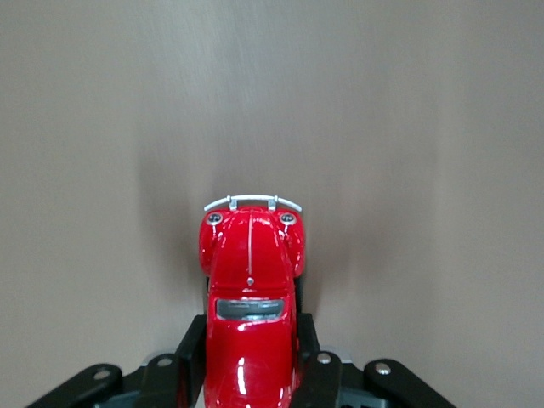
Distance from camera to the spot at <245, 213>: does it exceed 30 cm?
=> No.
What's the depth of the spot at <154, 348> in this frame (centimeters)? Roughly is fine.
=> 16
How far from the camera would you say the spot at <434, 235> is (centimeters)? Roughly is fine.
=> 16
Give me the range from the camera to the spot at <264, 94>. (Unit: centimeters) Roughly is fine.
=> 15
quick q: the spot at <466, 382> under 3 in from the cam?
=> No.
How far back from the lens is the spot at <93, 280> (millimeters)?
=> 158
